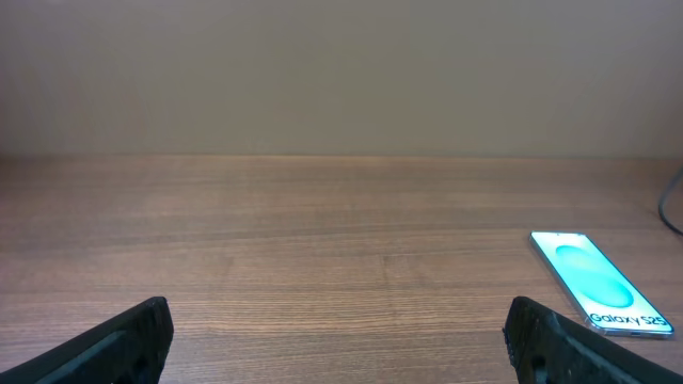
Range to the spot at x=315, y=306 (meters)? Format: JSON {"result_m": 0.323}
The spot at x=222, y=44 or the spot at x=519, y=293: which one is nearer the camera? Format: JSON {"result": "spot at x=519, y=293"}
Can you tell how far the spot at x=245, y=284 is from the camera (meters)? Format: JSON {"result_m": 0.346}
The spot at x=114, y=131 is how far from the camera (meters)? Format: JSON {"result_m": 0.593}
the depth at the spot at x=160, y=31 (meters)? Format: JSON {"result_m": 0.524}
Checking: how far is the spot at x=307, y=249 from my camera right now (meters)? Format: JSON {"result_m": 0.397}
